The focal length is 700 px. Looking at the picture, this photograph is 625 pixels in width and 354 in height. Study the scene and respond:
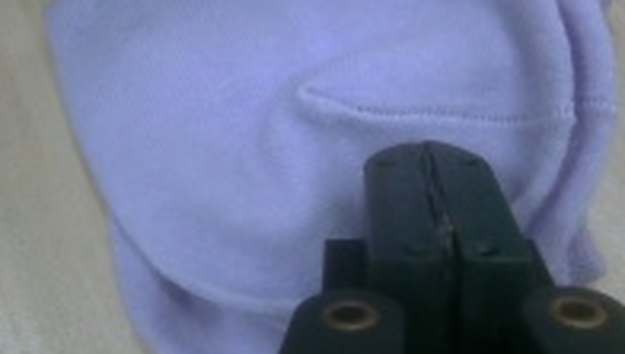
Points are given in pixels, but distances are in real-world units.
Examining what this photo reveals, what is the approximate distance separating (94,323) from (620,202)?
94 mm

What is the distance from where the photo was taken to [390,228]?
3.02 inches

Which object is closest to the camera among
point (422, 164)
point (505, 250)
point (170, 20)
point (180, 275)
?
point (505, 250)

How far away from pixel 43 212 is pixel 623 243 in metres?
0.105

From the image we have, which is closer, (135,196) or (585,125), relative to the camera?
(585,125)

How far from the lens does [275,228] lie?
10.4cm

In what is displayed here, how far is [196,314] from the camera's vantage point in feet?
0.366

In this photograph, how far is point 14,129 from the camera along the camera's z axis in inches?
5.53

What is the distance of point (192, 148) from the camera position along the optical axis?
4.47 inches

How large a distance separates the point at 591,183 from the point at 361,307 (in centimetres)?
6.3

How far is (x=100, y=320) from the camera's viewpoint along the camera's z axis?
12.6 centimetres

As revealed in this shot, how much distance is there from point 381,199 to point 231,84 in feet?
0.145

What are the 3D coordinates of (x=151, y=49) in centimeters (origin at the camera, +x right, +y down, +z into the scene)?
(-3.0, -2.4, 13.0)

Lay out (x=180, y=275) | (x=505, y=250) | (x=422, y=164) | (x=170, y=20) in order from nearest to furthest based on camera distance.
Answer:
(x=505, y=250) < (x=422, y=164) < (x=180, y=275) < (x=170, y=20)

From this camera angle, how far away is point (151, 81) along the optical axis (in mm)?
125

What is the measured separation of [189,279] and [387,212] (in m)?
0.042

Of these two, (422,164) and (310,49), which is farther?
(310,49)

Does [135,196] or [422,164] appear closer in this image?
[422,164]

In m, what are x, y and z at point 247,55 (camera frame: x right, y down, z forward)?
(-0.011, -0.021, 0.119)

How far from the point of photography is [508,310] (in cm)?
6.8

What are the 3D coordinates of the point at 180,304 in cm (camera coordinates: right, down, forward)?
(-2.2, 2.1, 11.9)

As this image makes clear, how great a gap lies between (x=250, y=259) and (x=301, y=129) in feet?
0.069

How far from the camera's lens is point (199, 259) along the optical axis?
107 millimetres
